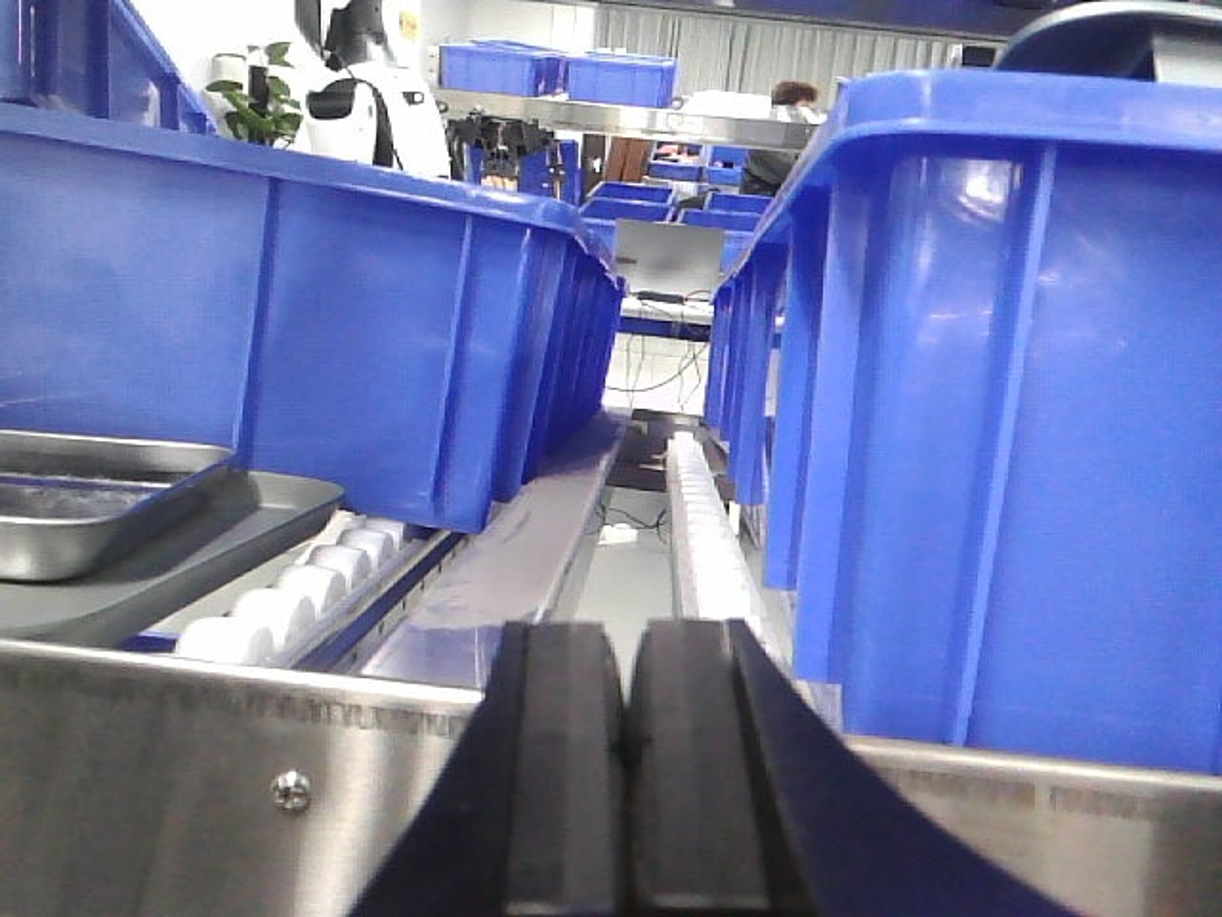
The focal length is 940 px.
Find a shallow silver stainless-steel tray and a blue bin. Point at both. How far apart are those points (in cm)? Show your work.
Shallow silver stainless-steel tray: pixel (83, 497), depth ≈ 44.3 cm
Blue bin: pixel (333, 319), depth ≈ 46.9 cm
Difference in the image plane ≈ 13.7 cm
Depth difference = 46.9 - 44.3 = 2.6 cm
Distance = sqrt(difference in the image plane^2 + depth difference^2) = sqrt(13.7^2 + 2.6^2) = 13.9 cm
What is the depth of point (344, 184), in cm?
44.1
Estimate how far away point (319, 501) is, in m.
0.46
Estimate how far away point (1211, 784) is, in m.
0.21
